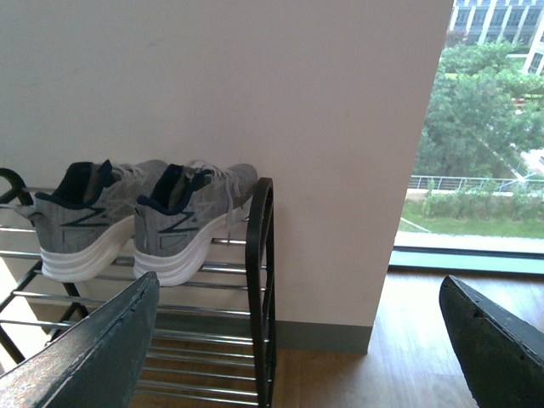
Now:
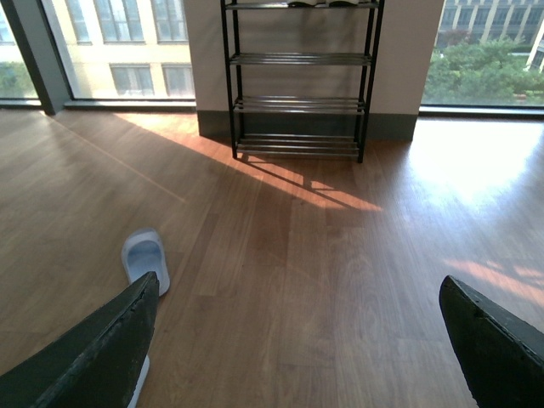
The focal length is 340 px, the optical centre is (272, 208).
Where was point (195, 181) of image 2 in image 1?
hidden
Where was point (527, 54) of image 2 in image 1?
[525, 56]
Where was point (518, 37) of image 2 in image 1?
[515, 39]
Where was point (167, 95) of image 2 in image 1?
hidden
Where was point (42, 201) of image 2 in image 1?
hidden
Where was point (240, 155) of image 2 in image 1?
hidden
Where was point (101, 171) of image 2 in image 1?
hidden
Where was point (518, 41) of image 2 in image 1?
[515, 43]
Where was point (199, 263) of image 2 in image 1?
hidden
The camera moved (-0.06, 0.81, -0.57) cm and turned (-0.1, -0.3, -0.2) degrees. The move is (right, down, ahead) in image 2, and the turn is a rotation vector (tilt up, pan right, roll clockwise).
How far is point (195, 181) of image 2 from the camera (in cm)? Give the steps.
Same point in image 1: hidden, so can't triangulate
Estimated depth ≈ 117.0 cm
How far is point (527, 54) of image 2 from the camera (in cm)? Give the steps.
Same point in image 1: (525, 56)
Lens distortion: small
With the camera's turn undone = (525, 56) rotated by (0.1, 0.3, 0.2) degrees = (529, 56)
Parallax in x = 529 - 527 = 2 px, too small to triangulate
Estimated depth ≈ 146.6 cm
